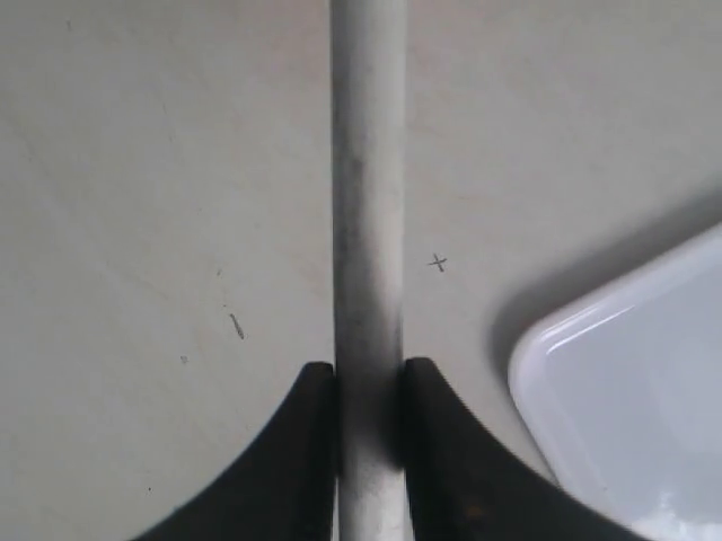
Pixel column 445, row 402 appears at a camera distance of 3.8 inches.
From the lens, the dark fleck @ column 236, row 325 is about 11.0 inches away.
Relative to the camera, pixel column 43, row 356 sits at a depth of 11.3 inches.
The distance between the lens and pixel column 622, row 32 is 10.3 inches.
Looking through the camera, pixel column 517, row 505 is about 2.6 inches away.
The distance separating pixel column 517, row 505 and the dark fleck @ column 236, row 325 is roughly 9.0 inches.
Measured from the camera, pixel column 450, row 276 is 10.8 inches away.
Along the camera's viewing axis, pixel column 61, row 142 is 10.8 inches out.
